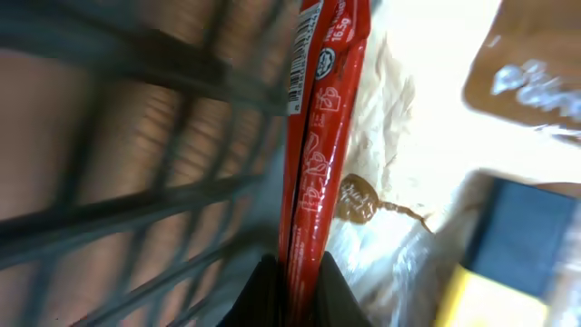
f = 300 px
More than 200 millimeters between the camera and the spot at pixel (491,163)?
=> No.
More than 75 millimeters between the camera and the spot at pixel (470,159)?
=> Yes.
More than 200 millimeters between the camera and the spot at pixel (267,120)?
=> No.
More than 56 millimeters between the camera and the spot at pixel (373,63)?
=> Yes.
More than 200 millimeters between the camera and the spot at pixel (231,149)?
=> No.
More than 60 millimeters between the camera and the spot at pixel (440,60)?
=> Yes.
